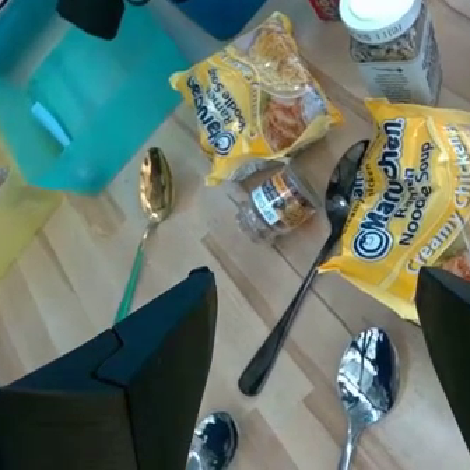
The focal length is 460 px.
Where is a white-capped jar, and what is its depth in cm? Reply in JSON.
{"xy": [385, 14], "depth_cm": 24.7}
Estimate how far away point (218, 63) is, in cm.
37.9
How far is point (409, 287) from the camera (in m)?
0.262
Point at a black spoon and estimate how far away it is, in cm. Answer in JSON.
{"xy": [340, 185], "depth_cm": 32.4}
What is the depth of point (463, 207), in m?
0.255
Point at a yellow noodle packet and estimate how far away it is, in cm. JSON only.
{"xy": [449, 167], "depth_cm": 25.8}
